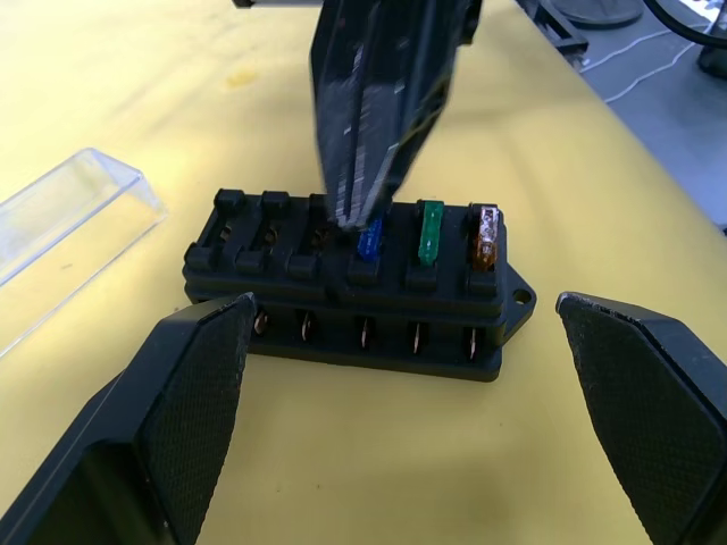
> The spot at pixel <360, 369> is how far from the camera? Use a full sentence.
The spot at pixel <360, 369> has a depth from the camera of 0.135 m.
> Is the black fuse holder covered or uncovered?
It is uncovered, with its fuse slots exposed.
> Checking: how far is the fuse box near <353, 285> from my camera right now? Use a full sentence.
Along the camera's viewing axis, the fuse box near <353, 285> is 0.116 m out.
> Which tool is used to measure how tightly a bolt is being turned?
A torque wrench
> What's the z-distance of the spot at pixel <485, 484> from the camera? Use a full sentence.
The camera depth at the spot at pixel <485, 484> is 0.107 m.
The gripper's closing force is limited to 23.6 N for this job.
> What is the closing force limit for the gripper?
23.6 N
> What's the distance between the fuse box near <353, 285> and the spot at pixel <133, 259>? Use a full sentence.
The straight-line distance between the fuse box near <353, 285> and the spot at pixel <133, 259> is 0.103 m.
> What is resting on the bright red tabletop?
The tabletop is yellow, not red; a black fuse holder rests on it.
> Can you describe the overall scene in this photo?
A black fuse holder with a few colored fuses sits on a yellow work surface, with black gripper parts reaching in around it. A clear plastic cover lies to the left, and some cables and dark equipment are visible in the upper right corner.
